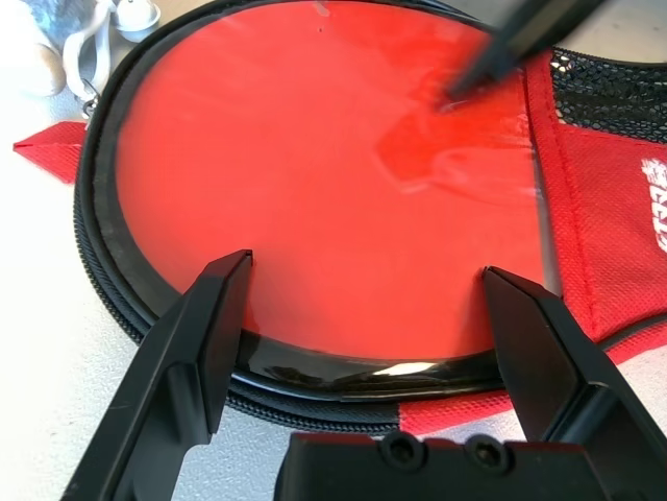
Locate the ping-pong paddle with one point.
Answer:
[314, 189]

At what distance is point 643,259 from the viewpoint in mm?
130

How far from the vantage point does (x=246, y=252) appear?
11.6 centimetres

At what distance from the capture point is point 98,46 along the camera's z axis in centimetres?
17.0

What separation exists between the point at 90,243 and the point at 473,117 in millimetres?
139

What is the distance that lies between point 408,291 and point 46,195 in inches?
5.19

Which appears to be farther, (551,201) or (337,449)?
(551,201)

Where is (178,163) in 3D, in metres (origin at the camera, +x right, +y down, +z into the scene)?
(-0.050, -0.029, 0.133)

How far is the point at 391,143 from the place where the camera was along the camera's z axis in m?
0.144

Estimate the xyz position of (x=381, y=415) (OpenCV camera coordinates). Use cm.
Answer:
(1.2, 4.1, 10.4)

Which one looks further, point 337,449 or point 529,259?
point 529,259

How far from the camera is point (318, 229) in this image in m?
0.127

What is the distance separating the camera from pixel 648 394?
13.6cm

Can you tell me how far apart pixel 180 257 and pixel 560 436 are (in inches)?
4.11

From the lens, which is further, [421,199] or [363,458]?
[421,199]

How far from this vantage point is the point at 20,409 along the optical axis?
0.385 ft

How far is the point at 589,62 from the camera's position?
169mm

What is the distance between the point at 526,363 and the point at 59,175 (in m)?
0.164
